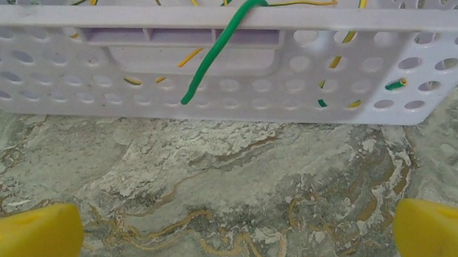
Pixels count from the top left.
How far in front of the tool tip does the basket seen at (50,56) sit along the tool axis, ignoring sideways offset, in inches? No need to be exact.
2in.

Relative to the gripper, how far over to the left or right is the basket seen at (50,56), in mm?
Left 78mm.

